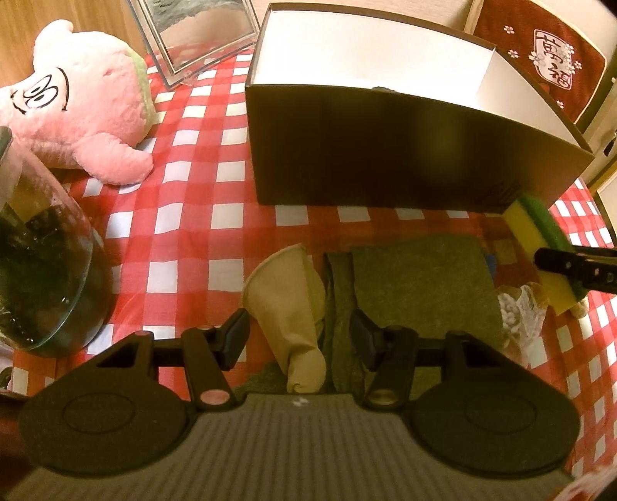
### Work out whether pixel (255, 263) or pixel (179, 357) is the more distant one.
pixel (255, 263)

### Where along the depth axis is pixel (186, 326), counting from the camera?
197 mm

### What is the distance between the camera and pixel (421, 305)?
181 mm

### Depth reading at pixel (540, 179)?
206 mm

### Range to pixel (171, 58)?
316 mm

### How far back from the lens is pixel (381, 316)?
179 mm

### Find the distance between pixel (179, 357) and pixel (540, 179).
324 mm

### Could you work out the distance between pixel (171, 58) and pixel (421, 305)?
427 mm

